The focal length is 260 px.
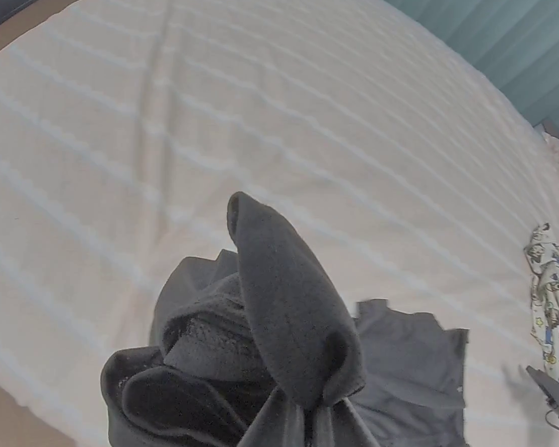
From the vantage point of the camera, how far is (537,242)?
44.0 cm

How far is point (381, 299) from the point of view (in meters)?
0.303

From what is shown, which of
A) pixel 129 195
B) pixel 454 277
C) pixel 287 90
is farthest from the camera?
pixel 287 90

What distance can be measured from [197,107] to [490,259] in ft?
1.826

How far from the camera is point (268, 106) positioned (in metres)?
0.380

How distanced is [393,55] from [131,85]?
62.1 centimetres

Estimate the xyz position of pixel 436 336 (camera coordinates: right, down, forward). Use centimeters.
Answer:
(20.9, 14.8, 29.1)

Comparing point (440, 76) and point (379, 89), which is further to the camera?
point (440, 76)

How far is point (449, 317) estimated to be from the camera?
32.0 centimetres

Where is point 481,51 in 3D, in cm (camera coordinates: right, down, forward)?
(102.8, -95.2, 101.1)

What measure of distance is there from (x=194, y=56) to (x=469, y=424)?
717mm

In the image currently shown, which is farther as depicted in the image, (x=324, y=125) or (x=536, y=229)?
(x=536, y=229)

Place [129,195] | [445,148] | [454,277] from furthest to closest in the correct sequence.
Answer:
1. [445,148]
2. [454,277]
3. [129,195]

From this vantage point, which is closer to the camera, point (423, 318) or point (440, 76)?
point (423, 318)

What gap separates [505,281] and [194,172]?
0.567 metres

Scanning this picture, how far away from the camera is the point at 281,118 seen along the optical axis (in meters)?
0.377

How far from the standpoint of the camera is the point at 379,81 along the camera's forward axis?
1.665 ft

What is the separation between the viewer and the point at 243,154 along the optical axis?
1.095 ft

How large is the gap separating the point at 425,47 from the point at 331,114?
658 mm

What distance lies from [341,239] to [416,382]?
0.204 m

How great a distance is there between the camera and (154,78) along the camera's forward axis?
34.4 cm

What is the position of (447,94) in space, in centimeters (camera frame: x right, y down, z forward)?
(45.2, -36.9, 60.2)

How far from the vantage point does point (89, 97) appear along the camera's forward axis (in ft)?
1.013
